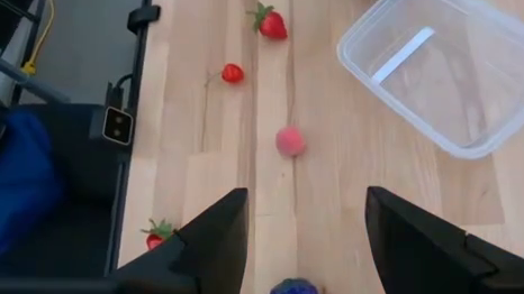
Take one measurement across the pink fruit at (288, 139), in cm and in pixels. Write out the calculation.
Physical size ≈ 3.1 cm
Edges: (283, 129), (296, 155)
Size in the image = √((296 − 283)² + (155 − 129)²) = 29 px
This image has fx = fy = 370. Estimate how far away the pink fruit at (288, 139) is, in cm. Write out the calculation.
Depth = focal length × physical size / size in the image = 370 × 3.1 / 29 = 39.6 cm
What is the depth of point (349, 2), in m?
0.43
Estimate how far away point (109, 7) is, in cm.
196.4
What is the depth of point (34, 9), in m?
2.23
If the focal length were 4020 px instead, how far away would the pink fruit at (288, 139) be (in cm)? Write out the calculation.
Depth = focal length × physical size / size in the image = 4020 × 3.1 / 29 = 429.7 cm
